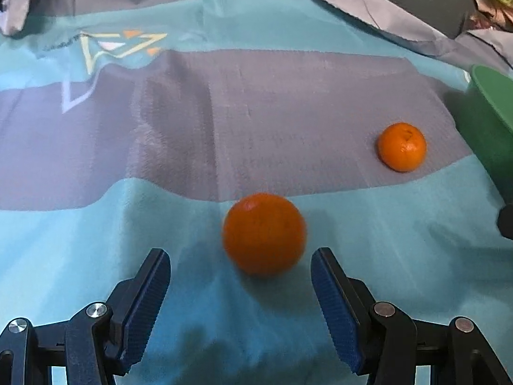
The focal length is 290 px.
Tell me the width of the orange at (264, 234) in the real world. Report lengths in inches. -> about 1.7 in
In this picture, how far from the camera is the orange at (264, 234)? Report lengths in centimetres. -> about 13.9 cm
